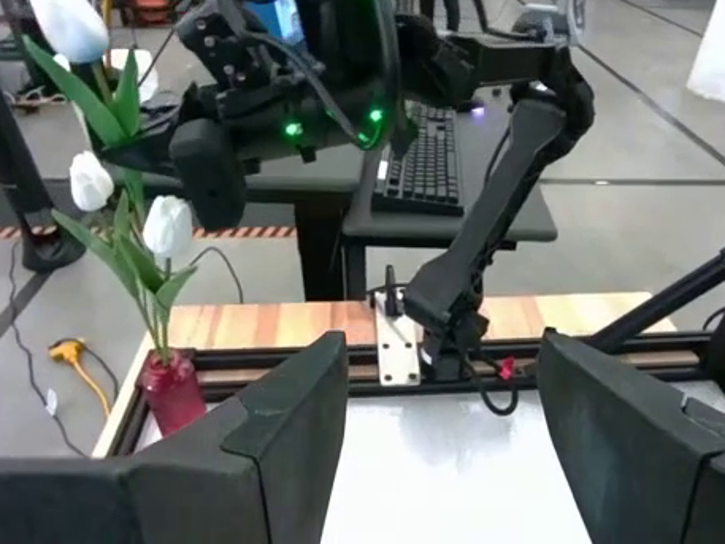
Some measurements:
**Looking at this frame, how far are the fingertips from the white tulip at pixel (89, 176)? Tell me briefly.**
The white tulip at pixel (89, 176) is 420 millimeters away.

